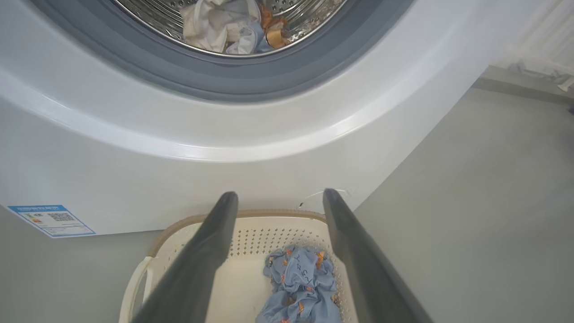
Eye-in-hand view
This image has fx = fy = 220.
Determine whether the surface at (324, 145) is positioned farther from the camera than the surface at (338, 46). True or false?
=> True.
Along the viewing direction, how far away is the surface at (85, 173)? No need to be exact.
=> About 24 centimeters.
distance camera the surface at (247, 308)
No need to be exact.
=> About 35 centimeters.
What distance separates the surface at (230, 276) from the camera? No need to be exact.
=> About 38 centimeters.
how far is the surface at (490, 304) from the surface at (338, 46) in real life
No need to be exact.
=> About 61 centimeters.
